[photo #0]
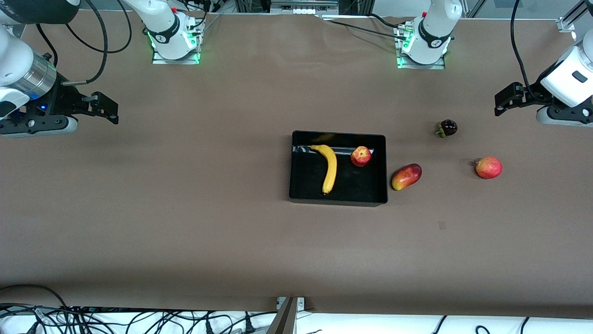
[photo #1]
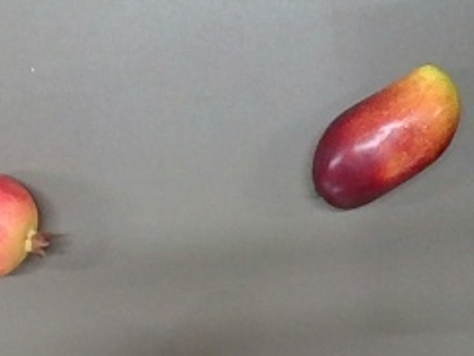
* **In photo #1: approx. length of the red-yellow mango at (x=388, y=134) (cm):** 11.8
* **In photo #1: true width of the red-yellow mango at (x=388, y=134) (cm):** 6.3
